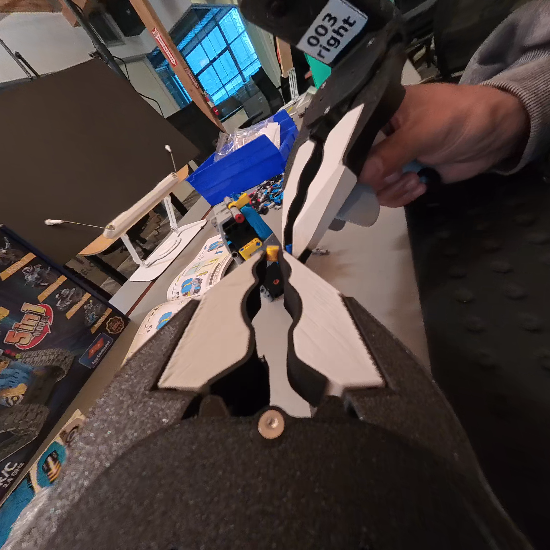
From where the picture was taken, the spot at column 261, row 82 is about 3046 mm away.
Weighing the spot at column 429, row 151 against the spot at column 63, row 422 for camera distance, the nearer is the spot at column 429, row 151.
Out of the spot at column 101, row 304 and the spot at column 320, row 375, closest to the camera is the spot at column 320, row 375.
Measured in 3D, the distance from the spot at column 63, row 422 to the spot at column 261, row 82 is 3874 mm.
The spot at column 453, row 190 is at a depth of 223 mm.
